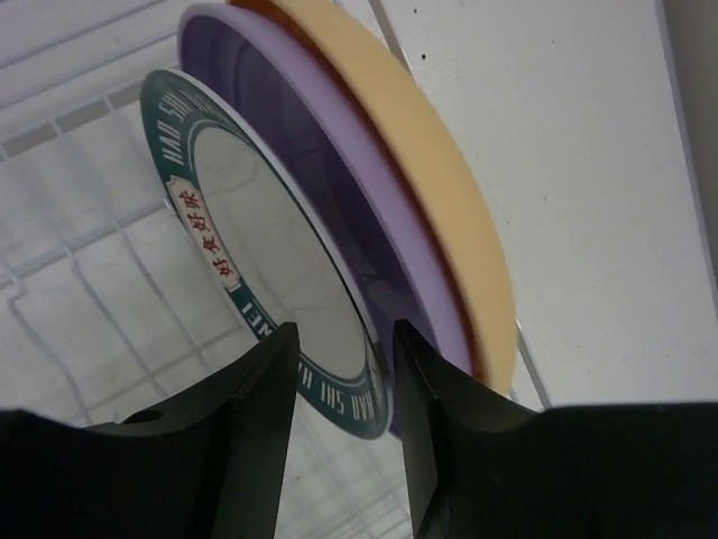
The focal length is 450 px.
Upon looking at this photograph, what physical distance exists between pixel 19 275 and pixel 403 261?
0.868ft

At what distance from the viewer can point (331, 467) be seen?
333 millimetres

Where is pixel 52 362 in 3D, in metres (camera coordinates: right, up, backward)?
(-0.193, -0.056, -0.274)

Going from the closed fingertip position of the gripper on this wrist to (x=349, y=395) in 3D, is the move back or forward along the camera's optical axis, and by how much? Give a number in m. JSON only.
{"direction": "forward", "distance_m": 0.063}

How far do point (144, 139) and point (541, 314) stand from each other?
0.315m

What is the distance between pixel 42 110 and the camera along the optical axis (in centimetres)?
25.3

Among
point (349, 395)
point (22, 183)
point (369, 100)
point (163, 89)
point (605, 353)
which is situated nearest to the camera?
point (369, 100)

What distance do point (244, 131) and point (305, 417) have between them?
239mm

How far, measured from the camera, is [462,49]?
309 millimetres

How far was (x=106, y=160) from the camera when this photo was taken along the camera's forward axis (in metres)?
0.265

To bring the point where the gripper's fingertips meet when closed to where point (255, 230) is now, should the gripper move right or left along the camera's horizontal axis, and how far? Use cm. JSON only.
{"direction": "left", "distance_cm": 4.8}

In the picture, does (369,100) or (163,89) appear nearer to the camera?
(369,100)

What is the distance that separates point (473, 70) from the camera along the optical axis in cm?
31.3

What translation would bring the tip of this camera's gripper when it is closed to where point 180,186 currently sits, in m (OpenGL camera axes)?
(-0.097, 0.068, -0.101)

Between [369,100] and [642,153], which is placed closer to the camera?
[369,100]

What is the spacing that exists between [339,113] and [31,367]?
27.6 centimetres

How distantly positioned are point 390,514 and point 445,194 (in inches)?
12.74

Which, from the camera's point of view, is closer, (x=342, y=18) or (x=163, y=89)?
(x=342, y=18)

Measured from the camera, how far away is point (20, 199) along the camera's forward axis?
257 mm

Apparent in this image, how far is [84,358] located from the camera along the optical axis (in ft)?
0.914

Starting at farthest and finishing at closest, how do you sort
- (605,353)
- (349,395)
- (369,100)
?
(605,353)
(349,395)
(369,100)

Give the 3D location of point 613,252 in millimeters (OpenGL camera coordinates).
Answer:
(210, 17, -368)

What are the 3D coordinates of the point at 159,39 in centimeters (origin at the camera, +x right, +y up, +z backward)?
(-12.0, 13.9, -26.1)

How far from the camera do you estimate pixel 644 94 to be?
1.159 feet

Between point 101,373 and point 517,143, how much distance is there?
0.330 meters

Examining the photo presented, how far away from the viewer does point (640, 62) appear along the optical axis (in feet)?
1.143

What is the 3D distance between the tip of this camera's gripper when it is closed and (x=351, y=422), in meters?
0.084
